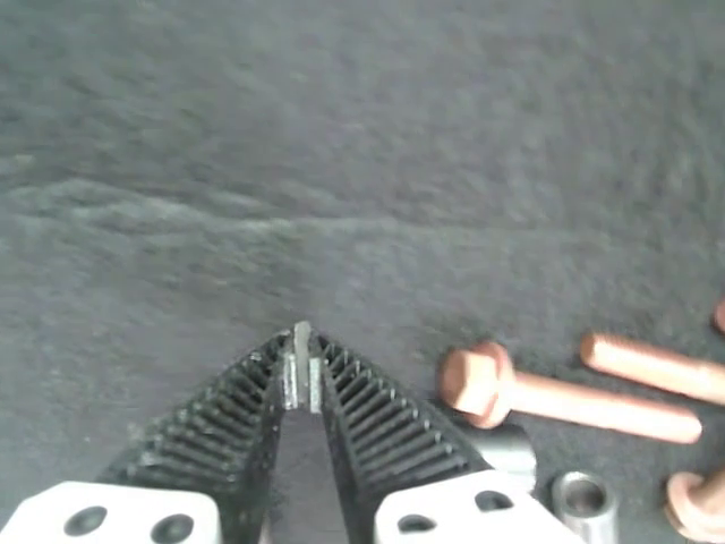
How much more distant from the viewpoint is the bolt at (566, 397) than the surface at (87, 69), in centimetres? 3.1cm
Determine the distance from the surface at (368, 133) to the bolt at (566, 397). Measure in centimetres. 7.8cm
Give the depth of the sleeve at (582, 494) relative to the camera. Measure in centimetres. 14.1cm
